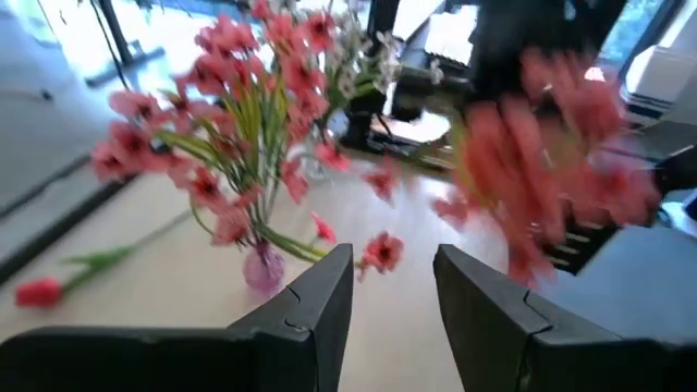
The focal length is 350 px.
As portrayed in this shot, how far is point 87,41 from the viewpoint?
2.94 metres

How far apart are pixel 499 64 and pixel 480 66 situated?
0.043ft

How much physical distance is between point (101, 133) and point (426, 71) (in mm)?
2411

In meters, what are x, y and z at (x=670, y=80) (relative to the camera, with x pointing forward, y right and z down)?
(2.444, 2.226, -0.837)

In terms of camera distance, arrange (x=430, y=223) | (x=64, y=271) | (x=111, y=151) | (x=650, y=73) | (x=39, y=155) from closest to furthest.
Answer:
(x=111, y=151), (x=64, y=271), (x=430, y=223), (x=39, y=155), (x=650, y=73)

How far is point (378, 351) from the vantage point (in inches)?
18.14

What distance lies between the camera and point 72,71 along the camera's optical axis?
2.60 meters

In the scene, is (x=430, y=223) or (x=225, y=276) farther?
(x=430, y=223)

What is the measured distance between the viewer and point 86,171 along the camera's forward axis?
1.85m

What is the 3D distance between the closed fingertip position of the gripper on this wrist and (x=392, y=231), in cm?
53.5

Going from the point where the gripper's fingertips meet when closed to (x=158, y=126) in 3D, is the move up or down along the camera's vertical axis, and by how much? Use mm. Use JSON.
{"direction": "up", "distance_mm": 69}

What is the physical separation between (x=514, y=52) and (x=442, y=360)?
0.38 meters

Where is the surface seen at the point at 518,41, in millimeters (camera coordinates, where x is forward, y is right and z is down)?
(255, 122, -115)

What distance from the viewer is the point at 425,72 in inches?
11.60

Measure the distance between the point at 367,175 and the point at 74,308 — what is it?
534 millimetres

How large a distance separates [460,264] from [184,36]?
3.86 m

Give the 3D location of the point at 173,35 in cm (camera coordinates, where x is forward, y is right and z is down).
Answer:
(323.2, -164.7, -151.9)

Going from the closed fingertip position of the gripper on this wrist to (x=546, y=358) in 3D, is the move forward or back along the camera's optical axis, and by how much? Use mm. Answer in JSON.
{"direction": "back", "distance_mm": 56}

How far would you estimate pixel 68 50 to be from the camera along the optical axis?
110.88 inches

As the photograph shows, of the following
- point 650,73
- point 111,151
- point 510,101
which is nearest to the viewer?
point 111,151

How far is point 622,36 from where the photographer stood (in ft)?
9.27

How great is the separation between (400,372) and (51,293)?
470 millimetres

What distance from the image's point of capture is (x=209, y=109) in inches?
10.31

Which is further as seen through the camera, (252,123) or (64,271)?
(64,271)

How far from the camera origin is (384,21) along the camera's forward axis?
2.036 ft

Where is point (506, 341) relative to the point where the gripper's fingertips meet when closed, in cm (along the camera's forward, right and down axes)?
(-4.5, 1.8, 0.7)

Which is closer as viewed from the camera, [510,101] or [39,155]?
[510,101]
